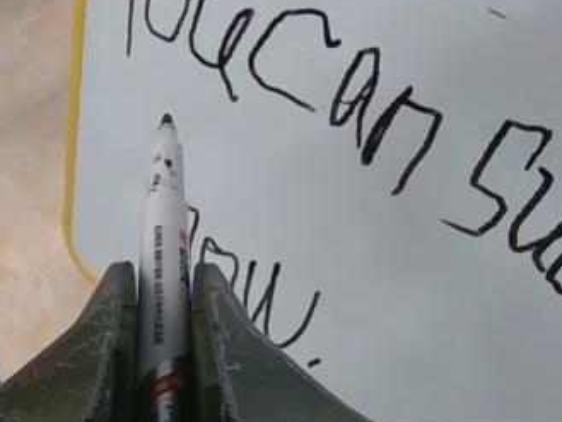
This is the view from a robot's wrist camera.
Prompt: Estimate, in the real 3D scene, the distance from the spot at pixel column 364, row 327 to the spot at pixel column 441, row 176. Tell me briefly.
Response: Close to 0.082 m.

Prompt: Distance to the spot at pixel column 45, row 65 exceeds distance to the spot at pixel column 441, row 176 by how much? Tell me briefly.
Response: Around 0.248 m, I think.

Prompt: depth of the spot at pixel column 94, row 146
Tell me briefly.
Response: Approximately 0.367 m.

